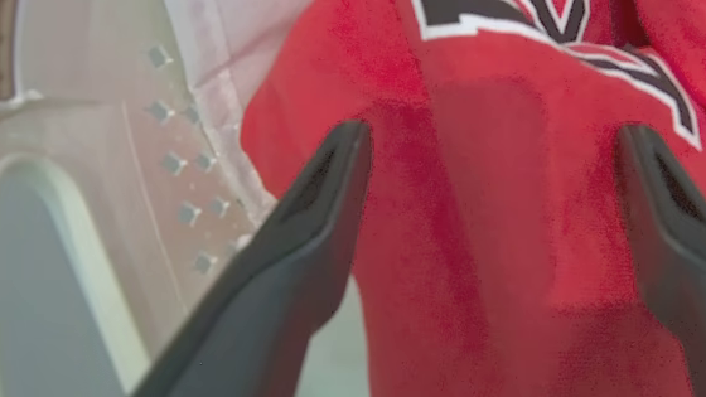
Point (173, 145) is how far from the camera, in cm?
Somewhere near 15 centimetres.

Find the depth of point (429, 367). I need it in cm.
11 centimetres from the camera.

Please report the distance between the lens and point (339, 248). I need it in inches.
Somewhere near 4 inches.

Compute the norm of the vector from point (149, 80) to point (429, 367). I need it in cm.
Close to 9 centimetres.

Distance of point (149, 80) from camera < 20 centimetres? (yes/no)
Yes.

